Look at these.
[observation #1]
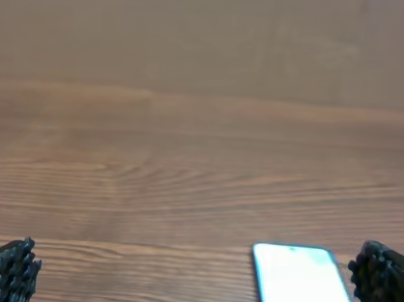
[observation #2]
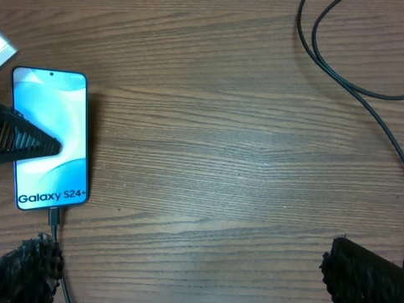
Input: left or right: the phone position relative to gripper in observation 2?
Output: left
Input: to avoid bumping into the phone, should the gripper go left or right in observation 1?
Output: left
